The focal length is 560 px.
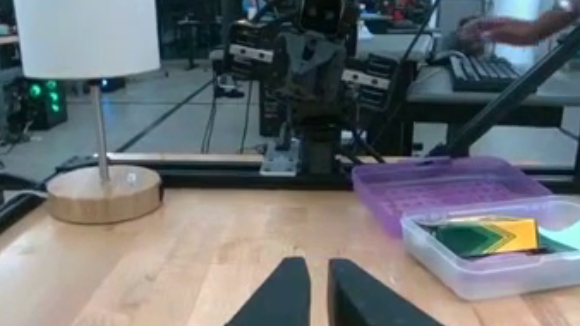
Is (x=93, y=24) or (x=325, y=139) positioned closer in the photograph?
(x=93, y=24)

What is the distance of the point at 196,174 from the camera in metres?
0.789

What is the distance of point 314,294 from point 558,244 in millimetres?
245

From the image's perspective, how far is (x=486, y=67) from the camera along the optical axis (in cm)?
135.3

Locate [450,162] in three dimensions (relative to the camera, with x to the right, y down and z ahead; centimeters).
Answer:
(21.2, 0.0, 74.6)

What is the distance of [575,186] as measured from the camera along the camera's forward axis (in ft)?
2.536

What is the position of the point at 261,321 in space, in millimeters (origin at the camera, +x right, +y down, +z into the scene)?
(-4, 22, 77)

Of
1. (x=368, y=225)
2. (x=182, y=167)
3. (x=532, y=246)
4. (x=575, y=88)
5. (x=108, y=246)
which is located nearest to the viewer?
(x=532, y=246)

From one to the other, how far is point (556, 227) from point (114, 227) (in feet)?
1.625

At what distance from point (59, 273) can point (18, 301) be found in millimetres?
55

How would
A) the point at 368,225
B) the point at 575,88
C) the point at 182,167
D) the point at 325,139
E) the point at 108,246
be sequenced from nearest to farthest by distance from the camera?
1. the point at 108,246
2. the point at 368,225
3. the point at 325,139
4. the point at 182,167
5. the point at 575,88

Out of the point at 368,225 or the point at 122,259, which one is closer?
the point at 122,259

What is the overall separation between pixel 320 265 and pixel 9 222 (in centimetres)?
37.6

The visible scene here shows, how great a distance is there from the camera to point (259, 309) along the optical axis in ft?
0.266

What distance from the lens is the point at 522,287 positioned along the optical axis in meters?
0.488

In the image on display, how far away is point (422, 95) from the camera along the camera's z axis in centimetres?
117.3

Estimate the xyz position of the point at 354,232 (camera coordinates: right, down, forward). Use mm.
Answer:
(71, 78, 621)

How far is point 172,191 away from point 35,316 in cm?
32.5

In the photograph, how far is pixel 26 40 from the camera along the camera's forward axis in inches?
23.66

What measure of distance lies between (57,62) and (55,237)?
192mm

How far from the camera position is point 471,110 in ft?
3.755

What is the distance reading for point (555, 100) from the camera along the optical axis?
1114mm

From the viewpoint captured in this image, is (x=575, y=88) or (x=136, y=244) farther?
(x=575, y=88)
